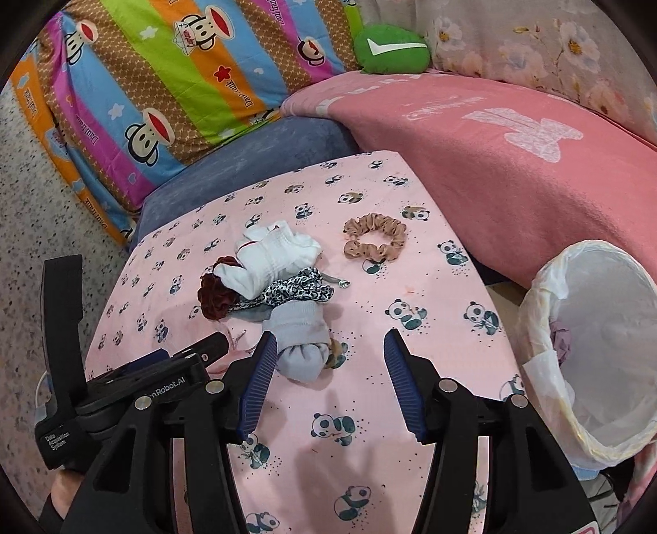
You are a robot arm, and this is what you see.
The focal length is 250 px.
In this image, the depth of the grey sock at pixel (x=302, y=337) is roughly 18 cm.
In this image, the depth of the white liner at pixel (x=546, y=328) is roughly 15 cm.
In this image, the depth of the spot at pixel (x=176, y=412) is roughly 7 cm.
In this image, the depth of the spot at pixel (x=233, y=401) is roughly 7 cm.
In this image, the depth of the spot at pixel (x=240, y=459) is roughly 17 cm.
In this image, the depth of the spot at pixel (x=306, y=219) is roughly 35 cm.
